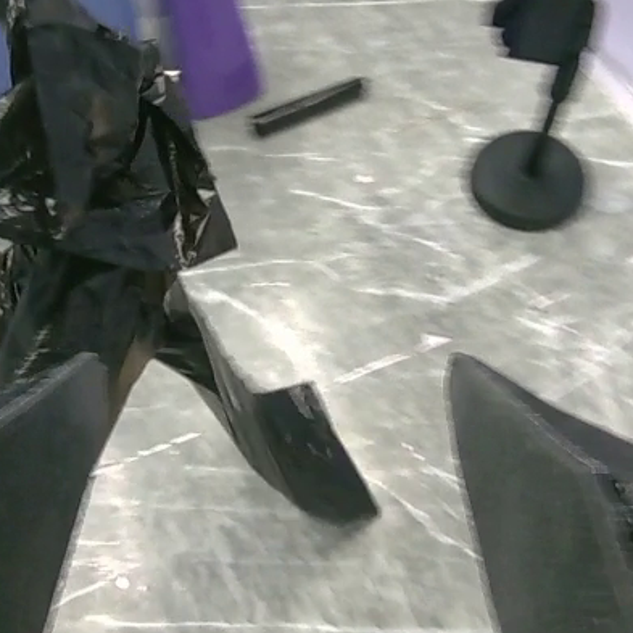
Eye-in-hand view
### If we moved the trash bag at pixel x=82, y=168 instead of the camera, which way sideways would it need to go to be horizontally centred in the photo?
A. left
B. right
B

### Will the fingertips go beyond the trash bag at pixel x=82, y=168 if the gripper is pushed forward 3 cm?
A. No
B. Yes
A

